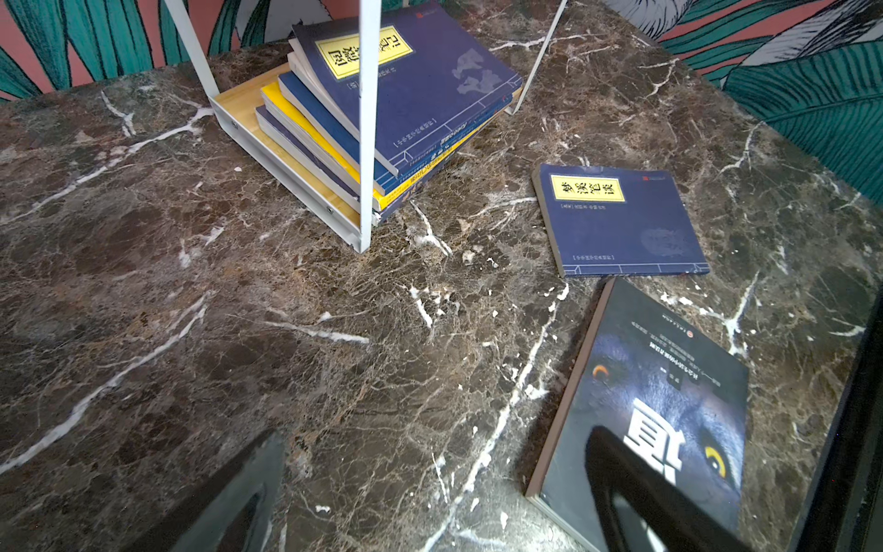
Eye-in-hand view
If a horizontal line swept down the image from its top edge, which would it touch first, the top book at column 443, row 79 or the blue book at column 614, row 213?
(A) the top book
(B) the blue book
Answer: (A)
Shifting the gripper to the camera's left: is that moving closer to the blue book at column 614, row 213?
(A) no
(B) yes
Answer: (A)
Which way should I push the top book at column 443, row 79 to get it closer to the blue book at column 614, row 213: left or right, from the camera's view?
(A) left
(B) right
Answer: (B)
